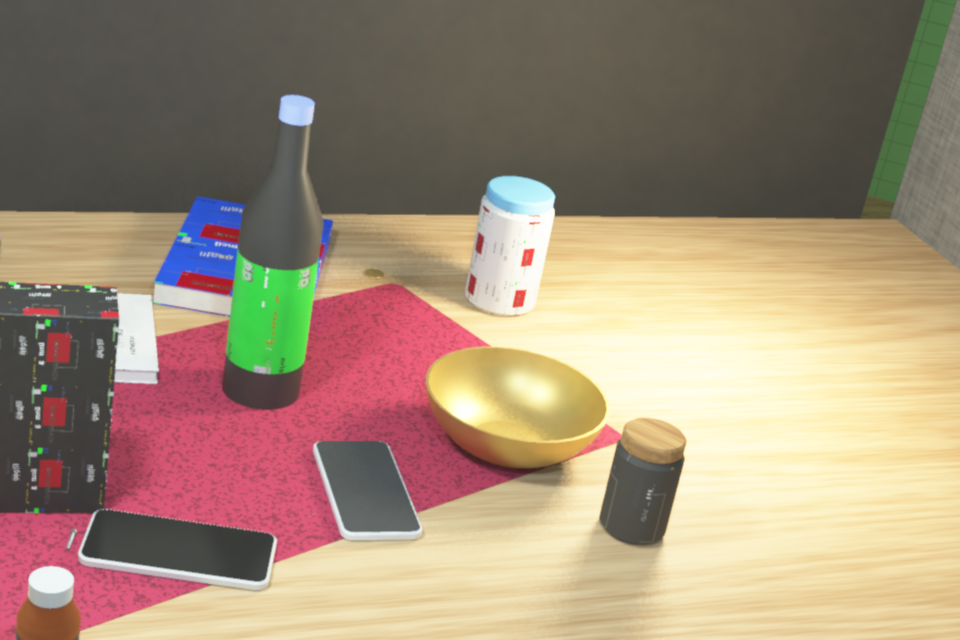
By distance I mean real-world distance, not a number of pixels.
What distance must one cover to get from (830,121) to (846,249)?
23.2 centimetres

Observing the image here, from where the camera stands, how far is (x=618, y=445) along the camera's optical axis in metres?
1.487

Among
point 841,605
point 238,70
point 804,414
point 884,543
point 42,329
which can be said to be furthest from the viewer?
point 238,70

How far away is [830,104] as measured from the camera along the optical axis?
234.5 centimetres

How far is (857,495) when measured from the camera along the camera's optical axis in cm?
165.1

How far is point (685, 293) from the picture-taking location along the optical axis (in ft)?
6.587

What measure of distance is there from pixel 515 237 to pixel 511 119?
0.398 m

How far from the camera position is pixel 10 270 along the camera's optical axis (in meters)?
1.766

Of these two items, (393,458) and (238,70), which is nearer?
(393,458)

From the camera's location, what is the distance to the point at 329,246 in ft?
6.411

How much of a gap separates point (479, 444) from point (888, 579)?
39.3cm

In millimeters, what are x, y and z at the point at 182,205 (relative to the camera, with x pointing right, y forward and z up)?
(-370, 2075, 142)

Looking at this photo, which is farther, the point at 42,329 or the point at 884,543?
the point at 884,543

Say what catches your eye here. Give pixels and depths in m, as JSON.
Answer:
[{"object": "bottle", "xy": [49, 607], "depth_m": 1.146}]

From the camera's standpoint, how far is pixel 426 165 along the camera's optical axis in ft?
7.110

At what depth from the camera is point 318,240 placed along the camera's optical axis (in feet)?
5.080

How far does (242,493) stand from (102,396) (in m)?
0.177

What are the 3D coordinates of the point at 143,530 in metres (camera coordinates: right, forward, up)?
(-0.279, 1.382, -0.174)
